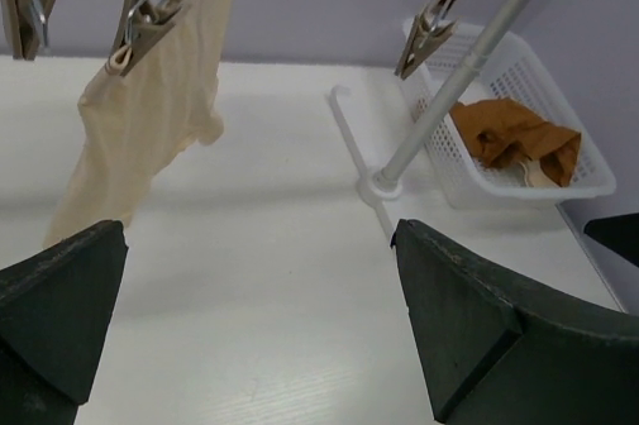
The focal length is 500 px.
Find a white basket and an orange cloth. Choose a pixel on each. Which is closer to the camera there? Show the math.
White basket: pixel (513, 72), depth ≈ 89.4 cm
Orange cloth: pixel (501, 132), depth ≈ 77.8 cm
Depths: 77.8 < 89.4
Answer: orange cloth
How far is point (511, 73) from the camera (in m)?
0.90
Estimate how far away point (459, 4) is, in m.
0.82
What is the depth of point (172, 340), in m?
0.52
